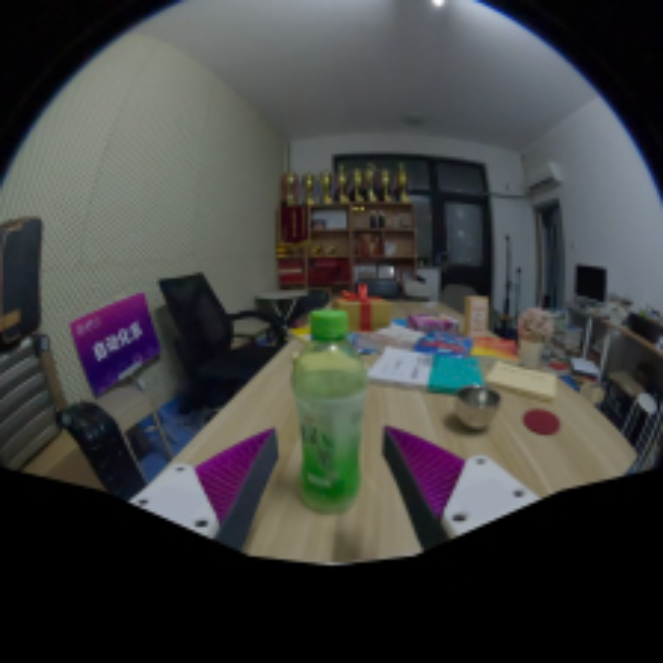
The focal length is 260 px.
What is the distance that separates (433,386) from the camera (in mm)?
493

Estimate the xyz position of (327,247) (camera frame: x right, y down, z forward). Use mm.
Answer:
(-78, -1063, 3203)

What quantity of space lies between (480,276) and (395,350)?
326.9cm

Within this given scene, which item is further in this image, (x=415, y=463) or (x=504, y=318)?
(x=504, y=318)

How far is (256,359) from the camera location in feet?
4.700

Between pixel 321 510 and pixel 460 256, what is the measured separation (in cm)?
365.0

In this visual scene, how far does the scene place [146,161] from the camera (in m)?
0.985

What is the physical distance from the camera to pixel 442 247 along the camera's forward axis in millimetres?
3178

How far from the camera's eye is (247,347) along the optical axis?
1.649 metres

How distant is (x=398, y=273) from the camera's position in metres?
3.210

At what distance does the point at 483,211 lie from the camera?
2.932m

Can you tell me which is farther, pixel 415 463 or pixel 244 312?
pixel 244 312

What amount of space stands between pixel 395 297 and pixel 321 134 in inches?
101.90

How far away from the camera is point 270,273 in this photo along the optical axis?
310.0 centimetres

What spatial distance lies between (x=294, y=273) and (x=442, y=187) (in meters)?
2.386

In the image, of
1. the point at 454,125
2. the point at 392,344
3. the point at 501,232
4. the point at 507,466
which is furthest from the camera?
the point at 501,232

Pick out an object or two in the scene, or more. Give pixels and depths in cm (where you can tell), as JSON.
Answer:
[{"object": "wooden table", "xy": [489, 445], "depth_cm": 30.8}, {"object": "gift box", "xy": [365, 309], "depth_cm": 89.2}, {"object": "small metal bowl", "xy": [475, 406], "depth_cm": 33.2}, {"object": "clear bottle", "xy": [330, 418]}]

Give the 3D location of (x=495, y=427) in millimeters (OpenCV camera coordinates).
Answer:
(275, 165, 350)
